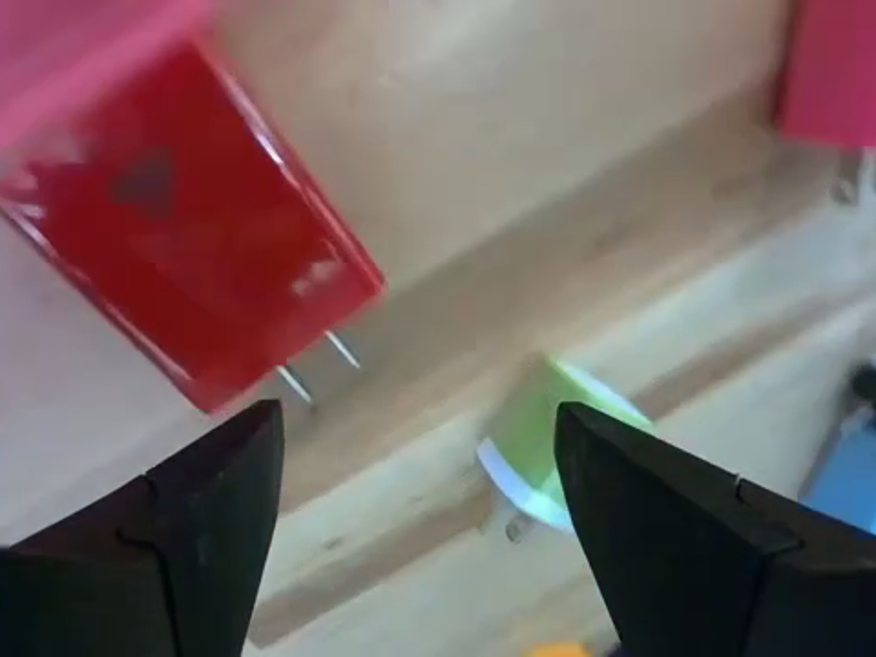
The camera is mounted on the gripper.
> Taking the small green round plug as the fixed target, in which direction, right or left, must the red plastic plug adapter travel within the frame?
right
> Relative to the small green round plug, is the red plastic plug adapter closer to or farther from the camera?
closer
> For moving the red plastic plug adapter to the small green round plug, state the direction in the image: up or down.
down
